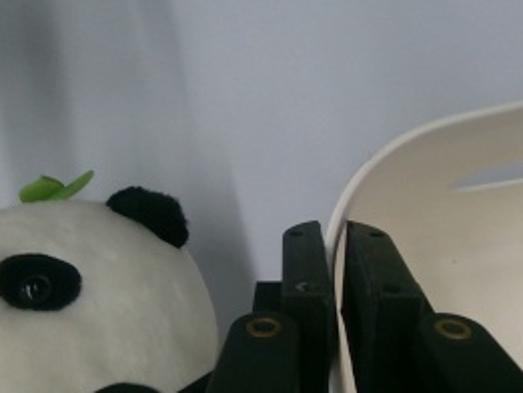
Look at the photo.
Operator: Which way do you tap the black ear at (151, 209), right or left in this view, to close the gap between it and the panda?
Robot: Left.
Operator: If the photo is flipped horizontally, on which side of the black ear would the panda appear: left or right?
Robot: Right.
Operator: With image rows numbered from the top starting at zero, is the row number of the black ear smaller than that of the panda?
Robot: Yes.
